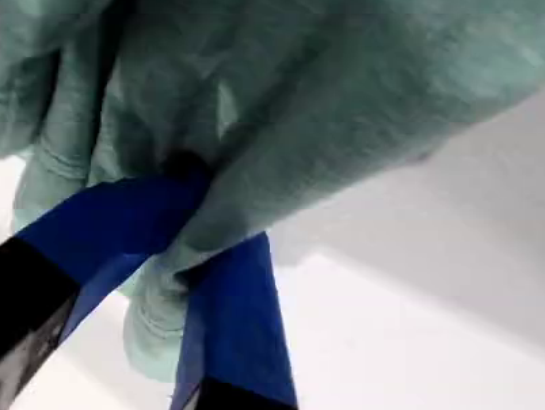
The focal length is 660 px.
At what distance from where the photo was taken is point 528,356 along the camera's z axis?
158mm

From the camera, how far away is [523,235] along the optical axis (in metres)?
0.140

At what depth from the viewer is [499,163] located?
0.133 metres

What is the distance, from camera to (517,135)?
0.421ft

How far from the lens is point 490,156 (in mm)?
133

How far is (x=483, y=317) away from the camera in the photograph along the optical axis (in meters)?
0.157

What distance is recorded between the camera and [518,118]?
0.127 metres

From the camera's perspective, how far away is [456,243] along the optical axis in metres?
0.147

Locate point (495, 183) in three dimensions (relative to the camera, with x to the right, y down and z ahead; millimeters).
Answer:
(43, -4, 136)

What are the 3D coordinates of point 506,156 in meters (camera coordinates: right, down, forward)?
(0.044, -0.009, 0.132)

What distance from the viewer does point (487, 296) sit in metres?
0.153
